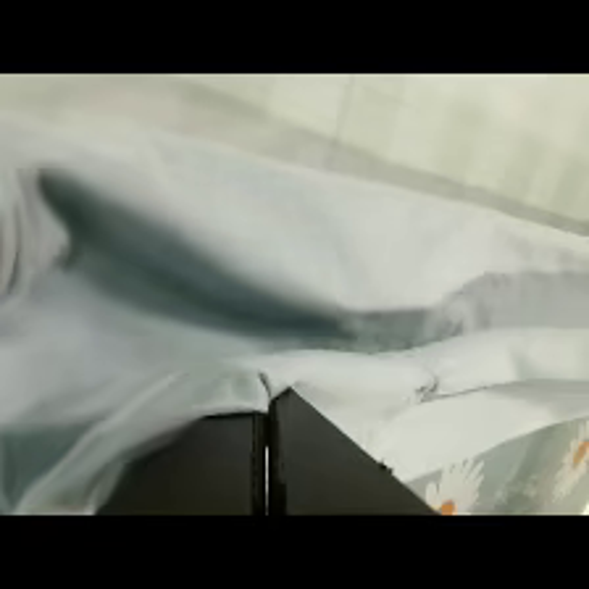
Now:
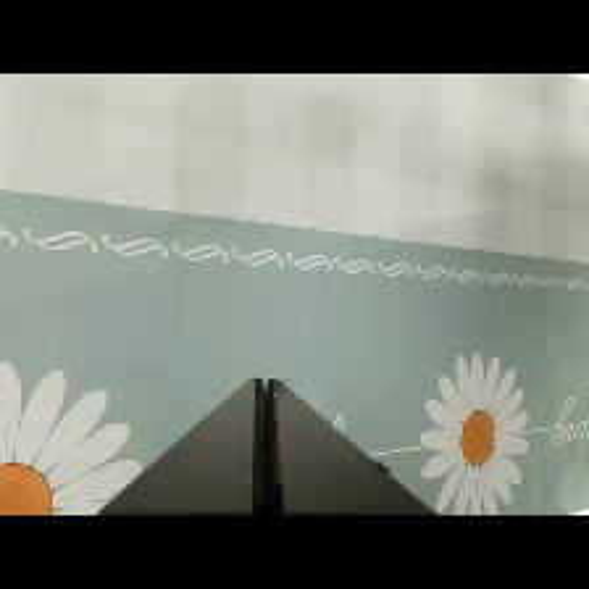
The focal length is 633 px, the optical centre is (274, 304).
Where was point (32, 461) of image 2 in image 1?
out of view
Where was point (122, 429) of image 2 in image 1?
out of view
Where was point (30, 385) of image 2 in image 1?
out of view
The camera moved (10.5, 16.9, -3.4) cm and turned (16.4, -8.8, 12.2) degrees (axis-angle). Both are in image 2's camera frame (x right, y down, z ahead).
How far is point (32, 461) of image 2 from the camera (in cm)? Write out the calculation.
In image 1: out of view, so can't triangulate
Depth by eye ~ 26.3 cm
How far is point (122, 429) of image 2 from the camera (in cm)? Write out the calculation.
In image 1: out of view, so can't triangulate
Depth by eye ~ 28.6 cm
